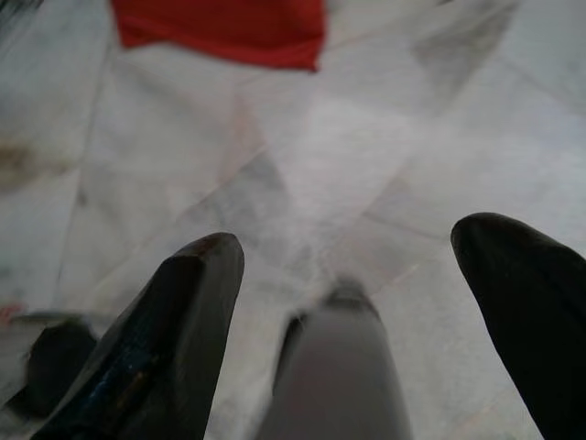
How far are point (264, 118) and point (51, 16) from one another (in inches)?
23.59

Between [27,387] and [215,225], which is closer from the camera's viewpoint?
[27,387]

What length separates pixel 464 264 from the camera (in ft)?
0.328

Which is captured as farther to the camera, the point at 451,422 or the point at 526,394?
the point at 451,422

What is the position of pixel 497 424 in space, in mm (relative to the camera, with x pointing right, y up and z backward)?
(332, -333, -585)

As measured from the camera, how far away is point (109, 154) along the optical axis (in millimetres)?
807

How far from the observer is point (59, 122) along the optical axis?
0.844m

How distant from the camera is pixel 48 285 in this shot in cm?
82.9

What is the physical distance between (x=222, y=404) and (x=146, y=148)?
0.521m

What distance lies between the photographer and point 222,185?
66.7 centimetres

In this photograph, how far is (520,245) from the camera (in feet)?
0.252

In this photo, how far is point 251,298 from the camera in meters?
0.653

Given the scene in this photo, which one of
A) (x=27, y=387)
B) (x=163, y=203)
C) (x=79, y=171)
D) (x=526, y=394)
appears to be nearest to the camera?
(x=526, y=394)

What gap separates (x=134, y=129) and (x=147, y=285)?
80.6 cm

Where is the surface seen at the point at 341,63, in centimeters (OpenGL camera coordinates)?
(9.0, 26.1, -63.4)

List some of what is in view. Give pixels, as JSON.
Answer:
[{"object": "red pillow", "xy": [220, 27]}]

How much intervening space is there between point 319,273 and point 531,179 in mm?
368

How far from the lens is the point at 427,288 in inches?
23.68
